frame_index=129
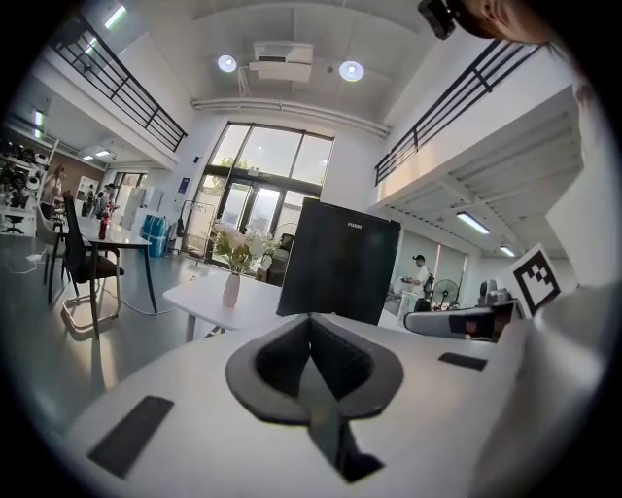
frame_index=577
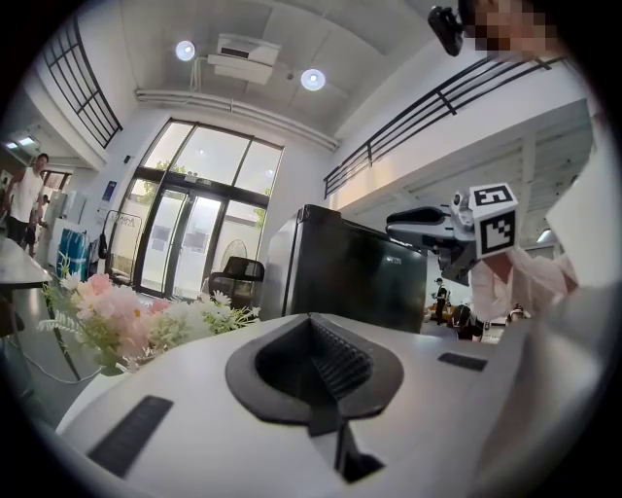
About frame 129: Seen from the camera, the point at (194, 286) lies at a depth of 2ft.
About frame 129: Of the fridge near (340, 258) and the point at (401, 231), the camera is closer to the fridge near (340, 258).
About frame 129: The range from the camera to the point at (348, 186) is 12ft.
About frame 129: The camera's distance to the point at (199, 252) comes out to 11ft.
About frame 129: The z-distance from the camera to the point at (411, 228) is 12ft.
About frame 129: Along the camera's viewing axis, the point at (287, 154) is 13ft out.
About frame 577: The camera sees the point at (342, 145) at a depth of 12ft.
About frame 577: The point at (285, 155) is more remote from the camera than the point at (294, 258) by 11ft.
